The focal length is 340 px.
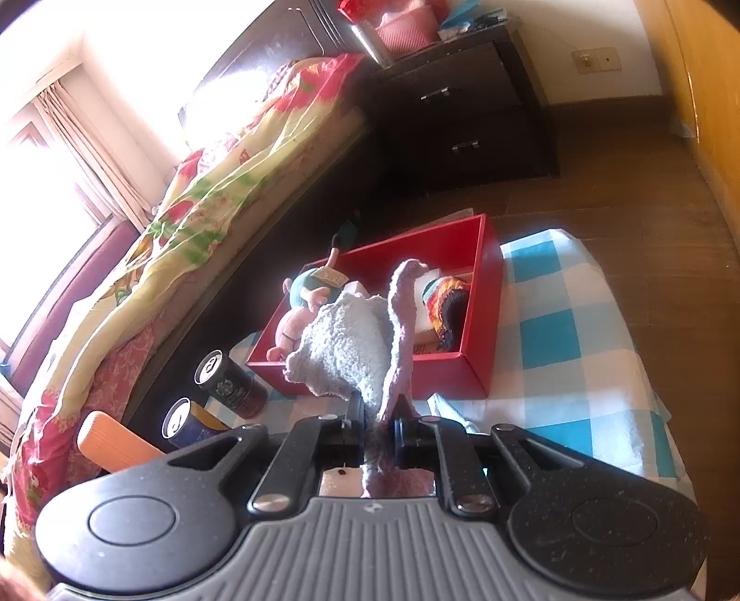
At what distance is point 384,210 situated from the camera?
47.79 inches

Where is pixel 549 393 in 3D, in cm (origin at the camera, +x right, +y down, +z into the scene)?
(14.5, 5.9, 25.3)

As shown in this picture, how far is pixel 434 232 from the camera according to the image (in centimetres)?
38.3

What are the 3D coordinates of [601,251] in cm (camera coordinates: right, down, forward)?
(49.9, -15.2, 62.1)

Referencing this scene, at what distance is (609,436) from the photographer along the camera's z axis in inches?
7.92

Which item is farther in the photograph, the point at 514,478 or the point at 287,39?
the point at 287,39

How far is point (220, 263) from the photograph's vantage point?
0.69m

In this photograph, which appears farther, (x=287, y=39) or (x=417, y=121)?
(x=287, y=39)

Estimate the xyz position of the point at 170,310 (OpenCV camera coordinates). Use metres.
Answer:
(-0.404, -0.021, 0.604)

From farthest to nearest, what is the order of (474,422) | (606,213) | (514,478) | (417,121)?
(417,121) → (606,213) → (474,422) → (514,478)

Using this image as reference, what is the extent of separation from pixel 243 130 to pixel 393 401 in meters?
1.50

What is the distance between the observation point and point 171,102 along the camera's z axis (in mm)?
1754

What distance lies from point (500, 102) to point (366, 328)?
3.045 ft

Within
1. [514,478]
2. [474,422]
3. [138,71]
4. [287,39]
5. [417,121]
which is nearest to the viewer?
[514,478]

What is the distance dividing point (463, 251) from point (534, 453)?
1.104ft

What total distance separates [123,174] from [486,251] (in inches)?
124.22

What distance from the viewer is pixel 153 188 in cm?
243.0

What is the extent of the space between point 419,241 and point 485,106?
67.8 cm

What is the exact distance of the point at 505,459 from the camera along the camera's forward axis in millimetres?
73

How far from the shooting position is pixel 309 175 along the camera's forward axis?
2.802ft

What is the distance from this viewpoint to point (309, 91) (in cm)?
95.5

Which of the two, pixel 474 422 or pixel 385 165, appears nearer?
pixel 474 422

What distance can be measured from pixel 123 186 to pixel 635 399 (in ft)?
10.72
